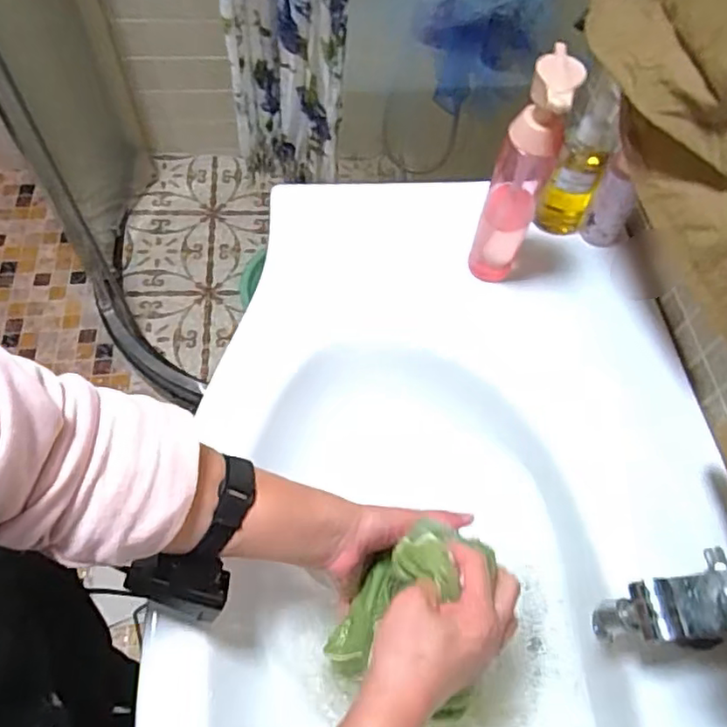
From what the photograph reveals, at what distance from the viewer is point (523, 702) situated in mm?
553

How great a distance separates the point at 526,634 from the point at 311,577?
0.219 meters

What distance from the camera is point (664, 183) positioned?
0.497m

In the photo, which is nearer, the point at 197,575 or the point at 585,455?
the point at 197,575

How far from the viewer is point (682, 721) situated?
47.4 cm

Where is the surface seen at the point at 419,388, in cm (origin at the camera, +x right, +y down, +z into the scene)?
(6.3, 2.8, 66.4)

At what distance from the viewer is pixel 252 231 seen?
6.182ft

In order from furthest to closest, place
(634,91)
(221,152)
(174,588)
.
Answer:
1. (221,152)
2. (634,91)
3. (174,588)

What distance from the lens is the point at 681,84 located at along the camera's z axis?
1.408 ft

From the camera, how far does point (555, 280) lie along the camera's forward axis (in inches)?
26.85

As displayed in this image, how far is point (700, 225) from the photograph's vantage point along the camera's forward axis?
46.4 cm

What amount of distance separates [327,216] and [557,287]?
0.277m

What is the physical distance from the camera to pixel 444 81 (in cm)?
83.1

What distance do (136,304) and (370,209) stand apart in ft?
3.801

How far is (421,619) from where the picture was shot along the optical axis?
36.2 centimetres

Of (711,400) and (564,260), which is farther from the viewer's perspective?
(564,260)

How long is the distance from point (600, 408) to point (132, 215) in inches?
64.79

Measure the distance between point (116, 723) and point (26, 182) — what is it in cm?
200.9

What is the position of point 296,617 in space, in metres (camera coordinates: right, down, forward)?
(-0.062, 0.236, 0.555)

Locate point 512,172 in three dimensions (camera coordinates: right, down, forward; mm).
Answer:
(135, -174, 542)

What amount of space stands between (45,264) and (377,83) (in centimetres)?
144.6

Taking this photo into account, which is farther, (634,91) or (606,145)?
(606,145)

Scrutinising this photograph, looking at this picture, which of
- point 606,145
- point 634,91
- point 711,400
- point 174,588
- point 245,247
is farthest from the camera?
point 245,247
